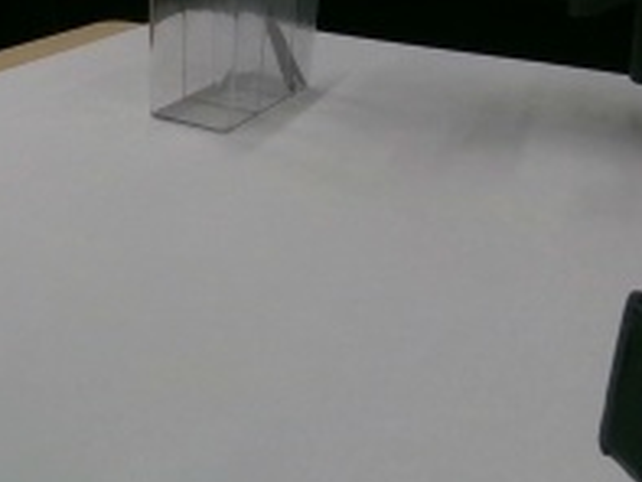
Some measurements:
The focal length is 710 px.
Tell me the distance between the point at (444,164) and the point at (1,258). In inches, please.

10.1 inches

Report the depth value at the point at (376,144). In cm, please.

44.7 centimetres

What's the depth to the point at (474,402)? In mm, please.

249 millimetres

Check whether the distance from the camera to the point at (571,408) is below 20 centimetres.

No

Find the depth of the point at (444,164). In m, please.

0.431 metres

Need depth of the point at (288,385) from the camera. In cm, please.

24.2 centimetres

